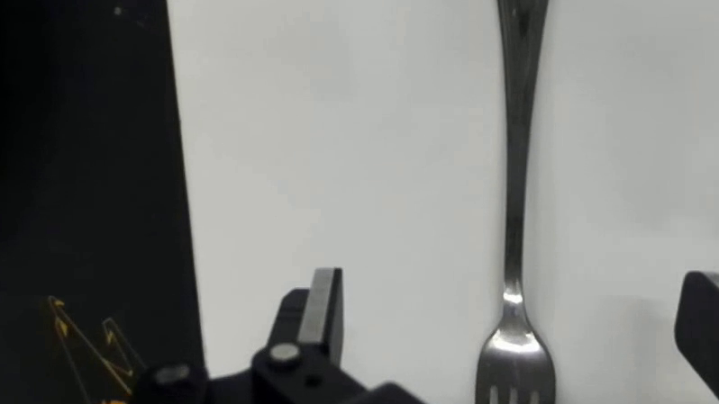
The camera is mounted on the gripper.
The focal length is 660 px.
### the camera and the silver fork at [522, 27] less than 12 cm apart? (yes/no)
no

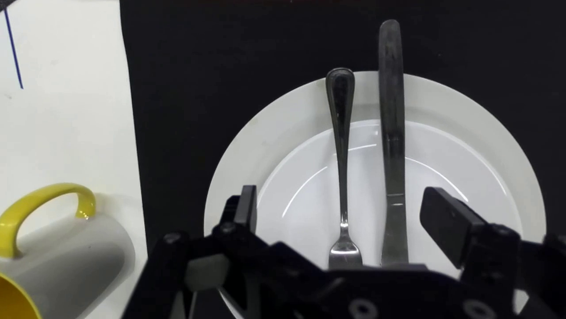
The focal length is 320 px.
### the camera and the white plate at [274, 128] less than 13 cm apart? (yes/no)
no

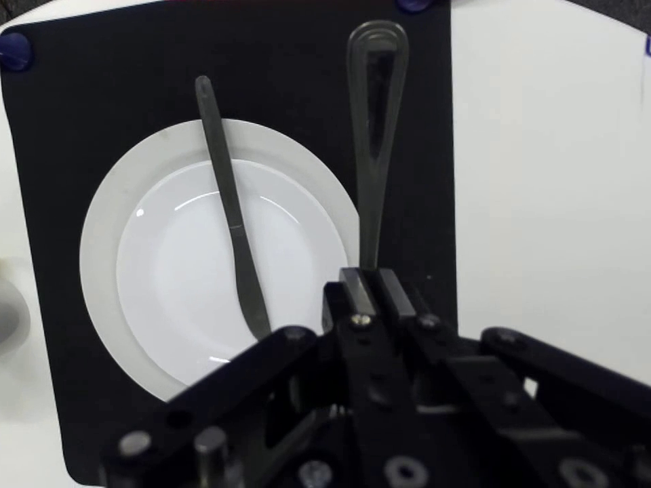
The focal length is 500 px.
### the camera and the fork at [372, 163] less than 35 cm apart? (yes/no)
yes

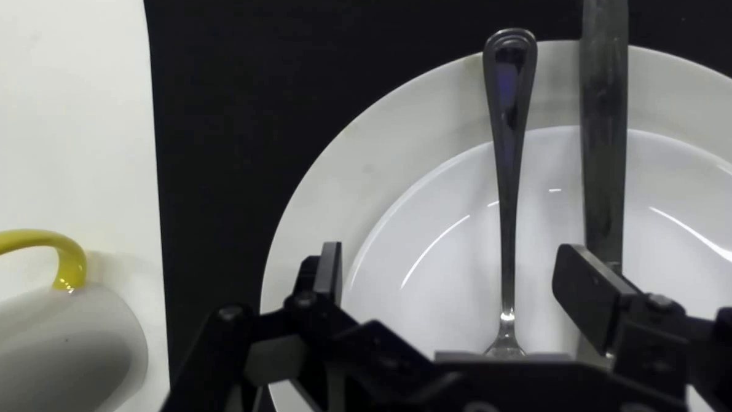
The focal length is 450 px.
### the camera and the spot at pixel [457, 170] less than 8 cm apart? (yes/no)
no

